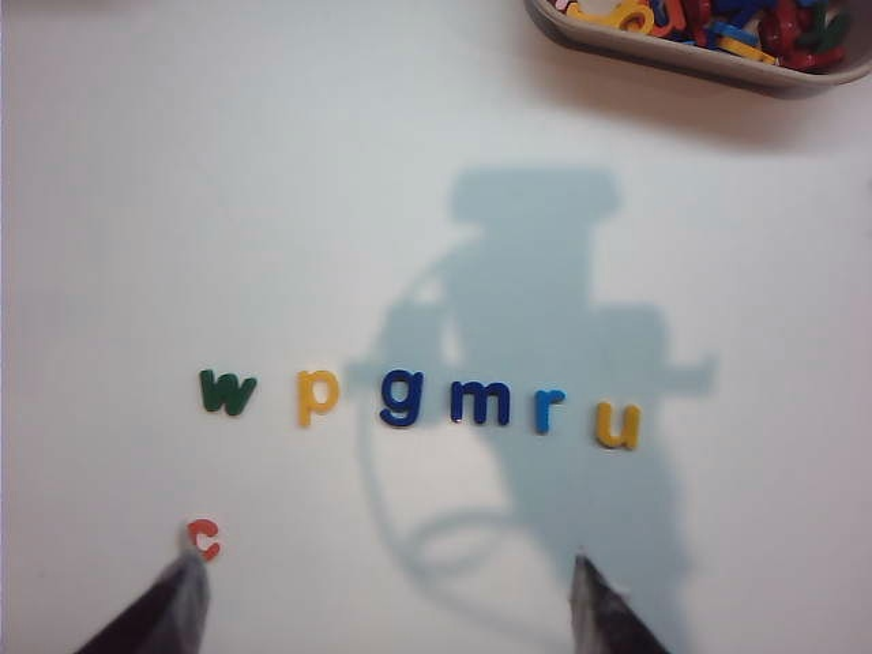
The gripper-frame vertical offset from the gripper line to the beige tray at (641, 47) comes out to 0.037m up.
The left/right displacement of the beige tray relative to the tool tip is 0.103m right.
Projected onto the approach axis, the distance from the fingertips to the beige tray comes to 0.282m.
